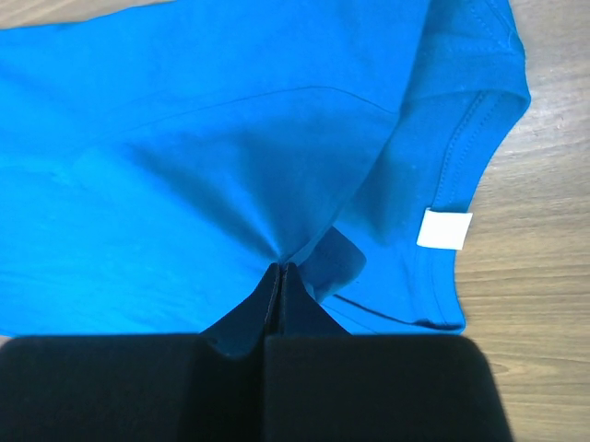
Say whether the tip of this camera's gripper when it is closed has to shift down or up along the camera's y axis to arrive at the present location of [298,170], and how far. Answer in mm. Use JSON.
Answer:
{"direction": "up", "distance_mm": 50}

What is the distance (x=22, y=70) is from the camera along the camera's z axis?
22.7 centimetres

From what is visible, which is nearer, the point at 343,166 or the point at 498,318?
the point at 343,166

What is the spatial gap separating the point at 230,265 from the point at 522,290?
0.194m

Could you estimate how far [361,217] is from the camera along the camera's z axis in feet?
0.703

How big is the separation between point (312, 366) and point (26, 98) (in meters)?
0.292

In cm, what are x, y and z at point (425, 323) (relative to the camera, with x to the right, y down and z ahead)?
(8.9, 7.0, 24.9)

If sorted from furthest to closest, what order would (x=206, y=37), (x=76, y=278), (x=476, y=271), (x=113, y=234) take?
(x=76, y=278) > (x=113, y=234) > (x=476, y=271) > (x=206, y=37)

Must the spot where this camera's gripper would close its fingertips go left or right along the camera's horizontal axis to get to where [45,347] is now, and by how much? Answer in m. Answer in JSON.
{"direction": "left", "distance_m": 0.018}

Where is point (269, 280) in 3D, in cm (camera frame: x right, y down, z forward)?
(-0.9, 1.9, 12.2)

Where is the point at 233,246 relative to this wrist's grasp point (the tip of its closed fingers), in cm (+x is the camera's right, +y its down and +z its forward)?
(-3.9, -0.3, 10.6)

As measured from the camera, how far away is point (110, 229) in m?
0.289

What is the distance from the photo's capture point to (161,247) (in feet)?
0.926

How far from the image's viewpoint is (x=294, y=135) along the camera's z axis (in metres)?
0.198

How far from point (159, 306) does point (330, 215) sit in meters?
0.200

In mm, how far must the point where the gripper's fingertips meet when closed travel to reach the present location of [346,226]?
82

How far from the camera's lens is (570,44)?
0.147 metres

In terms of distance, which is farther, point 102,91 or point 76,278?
point 76,278

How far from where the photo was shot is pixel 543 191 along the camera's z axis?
18.1cm

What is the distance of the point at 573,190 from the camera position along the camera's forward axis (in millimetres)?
177

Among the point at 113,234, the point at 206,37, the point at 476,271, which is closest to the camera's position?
the point at 206,37

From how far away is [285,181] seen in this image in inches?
8.40

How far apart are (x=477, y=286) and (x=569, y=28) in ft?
0.466

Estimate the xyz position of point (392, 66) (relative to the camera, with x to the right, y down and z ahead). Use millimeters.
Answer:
(44, -72, 165)

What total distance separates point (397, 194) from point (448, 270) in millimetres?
62

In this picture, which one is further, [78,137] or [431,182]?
[78,137]

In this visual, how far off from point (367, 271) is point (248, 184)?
0.311 ft
